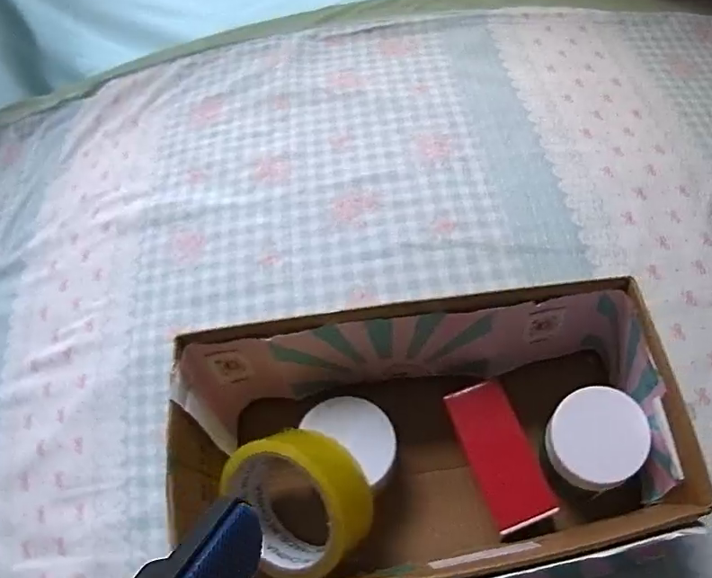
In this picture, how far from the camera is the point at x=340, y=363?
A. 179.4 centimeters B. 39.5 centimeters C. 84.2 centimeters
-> B
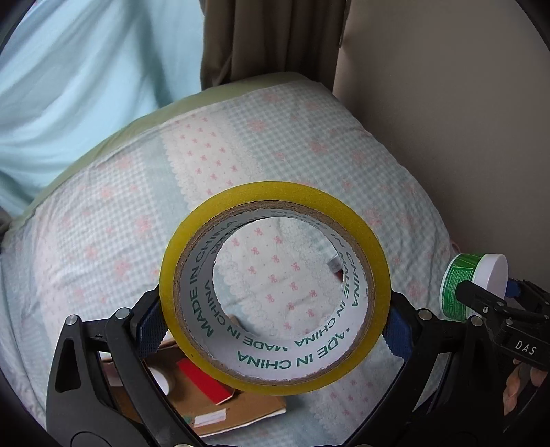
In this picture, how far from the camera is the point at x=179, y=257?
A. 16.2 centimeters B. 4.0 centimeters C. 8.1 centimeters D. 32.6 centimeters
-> C
